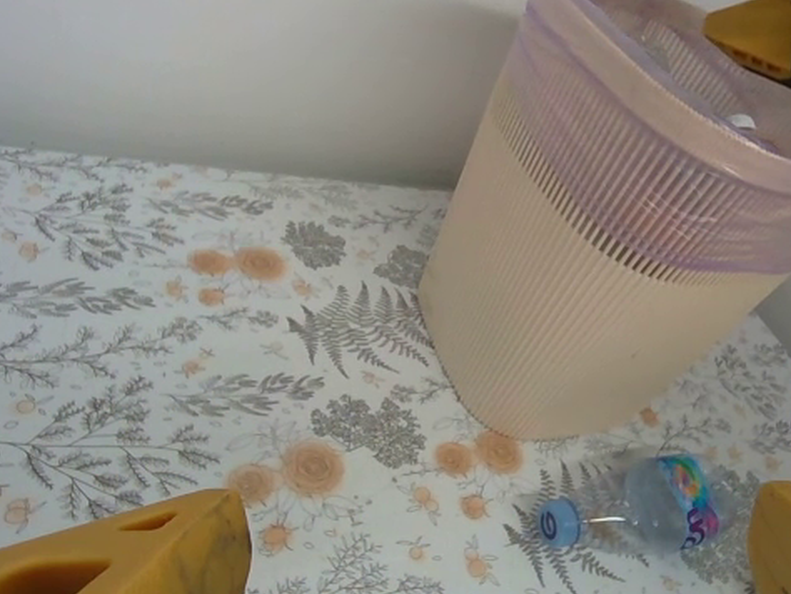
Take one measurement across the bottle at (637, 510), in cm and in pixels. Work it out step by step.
Real span: about 6.5 cm
Edges: (632, 464), (643, 552)
Span in the image = sqrt((643 - 632)^2 + (552 - 464)^2) = 89 px
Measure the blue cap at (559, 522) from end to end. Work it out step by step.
Real span: about 3.2 cm
Edges: (559, 498), (559, 546)
Span in the image = 546 - 498 = 48 px
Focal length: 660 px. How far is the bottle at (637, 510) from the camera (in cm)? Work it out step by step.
Depth = focal length * real span / span in the image = 660 * 6.5 / 89 = 48.2 cm
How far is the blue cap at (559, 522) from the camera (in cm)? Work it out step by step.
Depth = focal length * real span / span in the image = 660 * 3.2 / 48 = 44.0 cm
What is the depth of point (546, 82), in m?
0.41
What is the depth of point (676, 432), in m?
0.62
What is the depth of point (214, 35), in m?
0.58
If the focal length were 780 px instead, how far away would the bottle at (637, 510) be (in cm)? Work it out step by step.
Depth = focal length * real span / span in the image = 780 * 6.5 / 89 = 57.0 cm
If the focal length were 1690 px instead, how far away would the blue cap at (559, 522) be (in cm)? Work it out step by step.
Depth = focal length * real span / span in the image = 1690 * 3.2 / 48 = 112.7 cm
